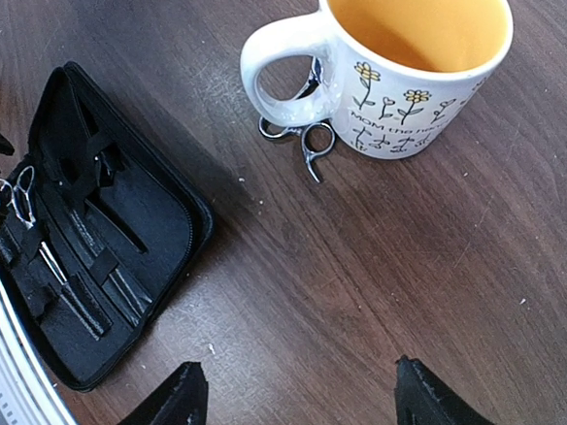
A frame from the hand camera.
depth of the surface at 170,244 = 9 in
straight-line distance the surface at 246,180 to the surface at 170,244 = 3 in
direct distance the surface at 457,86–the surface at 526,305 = 7 in
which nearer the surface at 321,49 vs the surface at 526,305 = the surface at 321,49
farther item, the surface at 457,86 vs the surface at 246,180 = the surface at 246,180
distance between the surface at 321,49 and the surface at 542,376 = 11 in
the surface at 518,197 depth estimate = 8 in
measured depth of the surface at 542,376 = 7 in
